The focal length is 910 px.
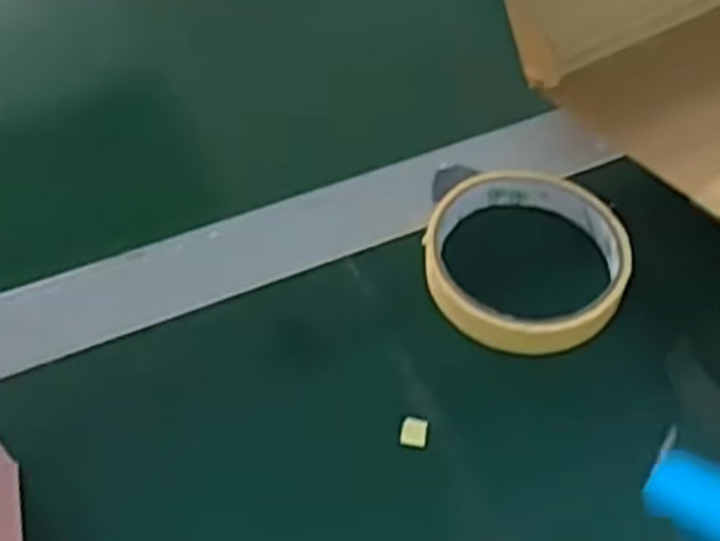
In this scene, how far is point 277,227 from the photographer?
0.42 meters

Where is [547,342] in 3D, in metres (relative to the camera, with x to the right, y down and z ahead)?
(0.074, 0.029, 0.356)

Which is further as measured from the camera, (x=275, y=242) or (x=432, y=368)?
(x=275, y=242)

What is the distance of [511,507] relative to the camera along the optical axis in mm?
329

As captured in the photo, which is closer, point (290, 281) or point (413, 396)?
point (413, 396)

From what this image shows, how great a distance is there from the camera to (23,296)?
1.324 ft

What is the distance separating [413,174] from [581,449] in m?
0.16

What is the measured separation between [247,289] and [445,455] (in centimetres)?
11.8

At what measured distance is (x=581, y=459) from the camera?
1.096 feet

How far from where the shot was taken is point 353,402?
36.2 centimetres

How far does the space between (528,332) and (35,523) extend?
0.647 feet

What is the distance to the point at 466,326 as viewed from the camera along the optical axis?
1.218 ft

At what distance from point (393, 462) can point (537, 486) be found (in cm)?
5.4

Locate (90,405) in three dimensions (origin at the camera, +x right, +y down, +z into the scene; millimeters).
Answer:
(-108, 54, 371)

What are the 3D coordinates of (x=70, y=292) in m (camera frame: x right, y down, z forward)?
(-0.127, 0.009, 0.405)

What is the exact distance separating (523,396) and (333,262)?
0.11m

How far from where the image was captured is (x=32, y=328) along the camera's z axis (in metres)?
0.39

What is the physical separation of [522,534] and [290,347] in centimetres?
12.1

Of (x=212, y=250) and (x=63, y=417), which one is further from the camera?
(x=212, y=250)

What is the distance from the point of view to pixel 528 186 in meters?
0.41

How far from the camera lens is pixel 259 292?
1.317 ft
